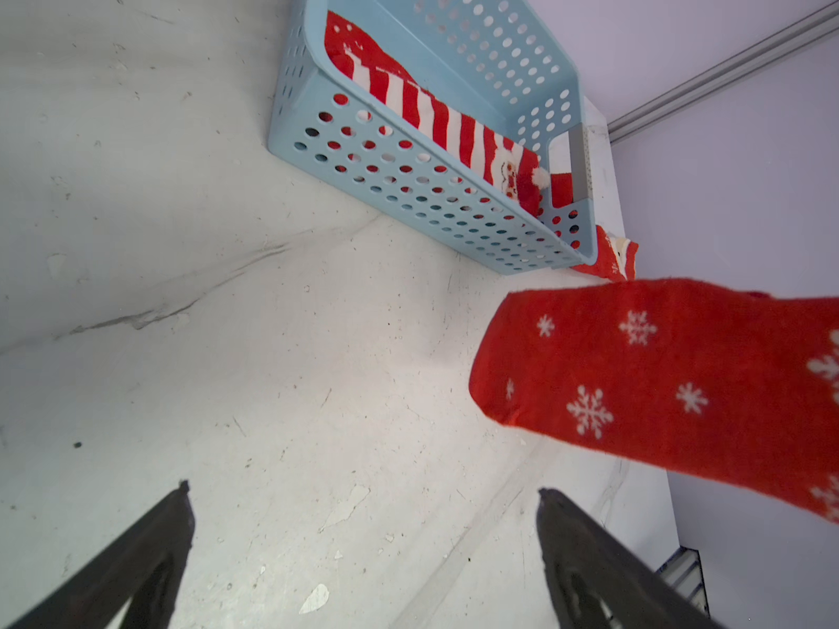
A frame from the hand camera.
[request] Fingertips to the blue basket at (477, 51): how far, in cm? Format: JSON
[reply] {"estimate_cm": 40.6}
